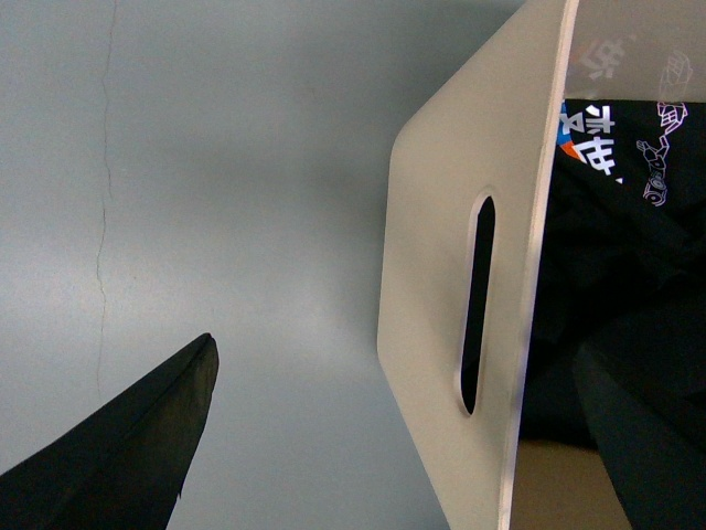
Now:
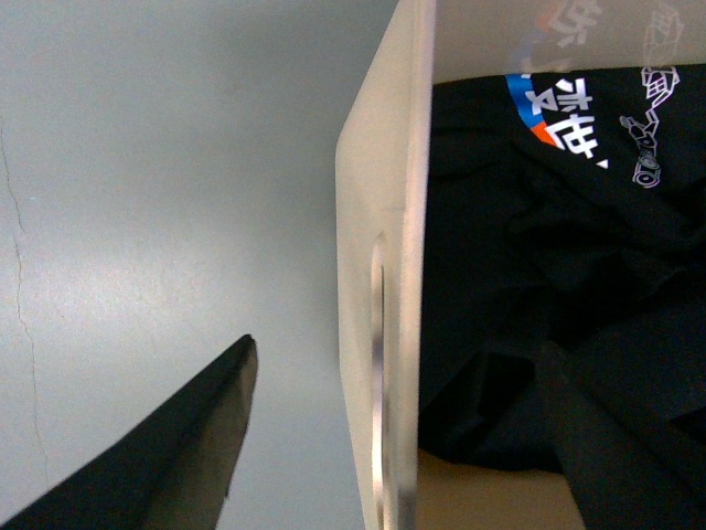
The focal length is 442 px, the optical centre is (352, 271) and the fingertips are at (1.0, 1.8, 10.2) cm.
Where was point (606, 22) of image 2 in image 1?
[632, 60]
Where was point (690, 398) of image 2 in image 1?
[688, 380]
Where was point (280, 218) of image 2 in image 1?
[334, 208]
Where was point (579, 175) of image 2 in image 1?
[600, 188]
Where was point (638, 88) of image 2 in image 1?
[654, 118]
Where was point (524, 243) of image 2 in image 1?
[550, 241]
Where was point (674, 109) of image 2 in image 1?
[682, 137]
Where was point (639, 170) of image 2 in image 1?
[648, 190]
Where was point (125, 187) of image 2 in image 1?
[202, 169]
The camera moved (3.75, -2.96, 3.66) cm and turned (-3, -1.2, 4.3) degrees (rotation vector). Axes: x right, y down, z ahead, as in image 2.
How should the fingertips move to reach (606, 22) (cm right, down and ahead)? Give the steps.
Same point in image 1: (632, 60)
Lens distortion: small
Without the rotation = (632, 60) rotated by (3, 1.2, -4.3) degrees = (635, 6)
Disparity in x = 635 - 606 = 29 px
Pixels from centre = 635 - 352 = 283 px
Depth = (focal length * move right - pixels from centre * move ahead) / disparity = (442 * 3.75 - 283 * 3.66) / 29 = (1657.5 - 1035.78) / 29 = 621.72 / 29 = 21.4 cm
Right of the camera ~ 12.4 cm
Down from the camera ~ -12.2 cm
From the fingertips = (right, down, depth) - fingertips = (12.4, -12.2, 21.4) - (1.0, 1.8, 10.2) = (11.4, -14.0, 11.2) cm
Is that point where the fingertips would close? no
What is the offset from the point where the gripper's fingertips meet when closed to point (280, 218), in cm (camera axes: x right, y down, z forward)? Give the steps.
Same point in image 1: (334, 208)
Lens distortion: small
Without the rotation = (334, 208) rotated by (3, 1.2, -4.3) degrees = (338, 185)
Disparity in x = 338 - 280 = 58 px
Pixels from centre = 338 - 352 = -14 px
Depth = (focal length * move right - pixels from centre * move ahead) / disparity = (442 * 3.75 - (-14) * 3.66) / 58 = (1657.5 - (-51.24)) / 58 = 1708.74 / 58 = 29.5 cm
Right of the camera = (x - centre x) * depth / focal length = (280 - 352) * 29.5 / 442 = -4.8 cm
Down from the camera = (y - centre y) * depth / focal length = (218 - 271) * 29.5 / 442 = -3.5 cm
From the fingertips = (right, down, depth) - fingertips = (-4.8, -3.5, 29.5) - (1.0, 1.8, 10.2) = (-5.8, -5.3, 19.3) cm
Is that point where the fingertips would close? no
